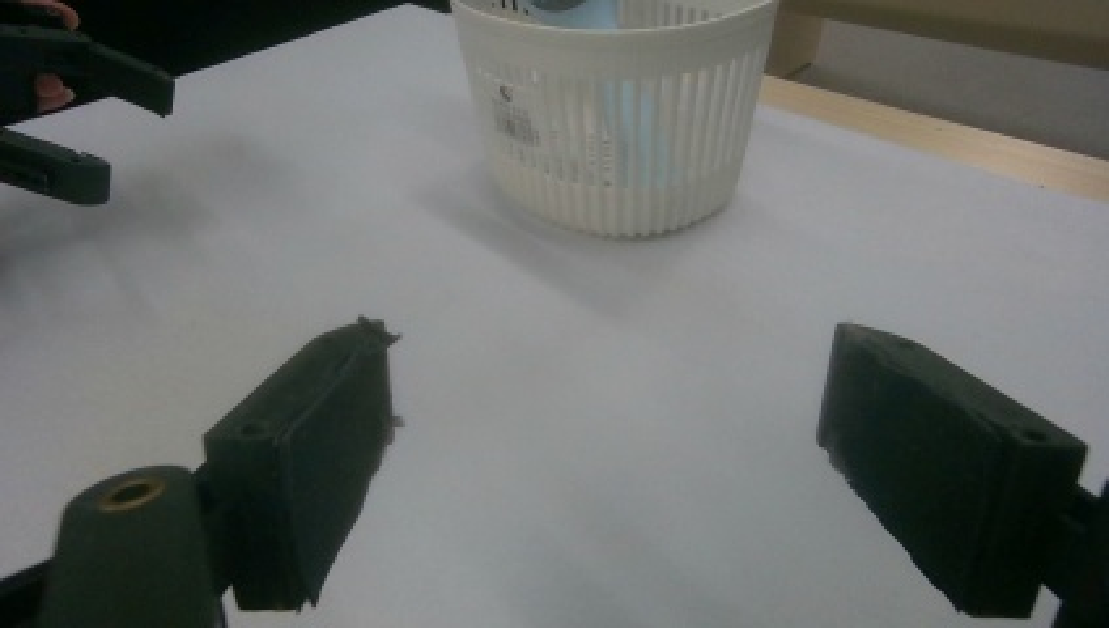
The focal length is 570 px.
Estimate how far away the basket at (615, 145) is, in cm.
27.7
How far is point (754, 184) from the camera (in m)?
0.321
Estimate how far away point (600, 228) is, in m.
0.288
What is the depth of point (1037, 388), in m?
0.211
